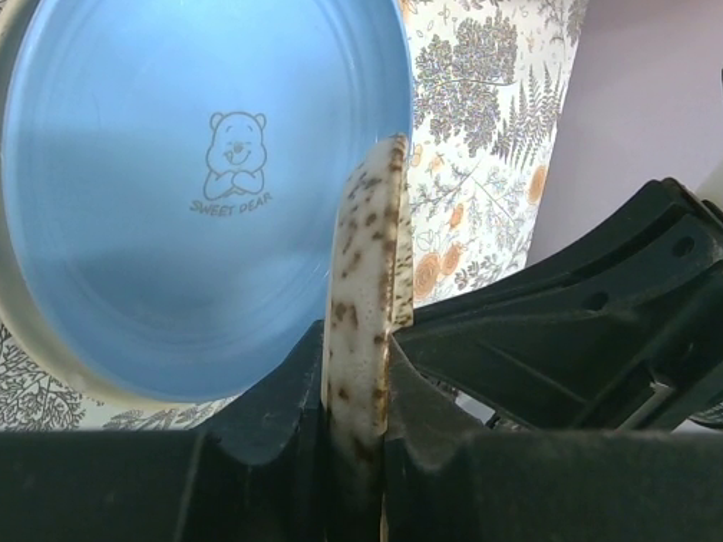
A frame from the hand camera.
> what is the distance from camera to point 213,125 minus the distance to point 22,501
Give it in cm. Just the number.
18.9
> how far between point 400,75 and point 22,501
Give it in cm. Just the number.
27.3
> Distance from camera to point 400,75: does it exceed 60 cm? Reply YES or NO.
NO
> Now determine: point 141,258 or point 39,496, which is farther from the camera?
point 141,258
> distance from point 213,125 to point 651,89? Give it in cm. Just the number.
50.4
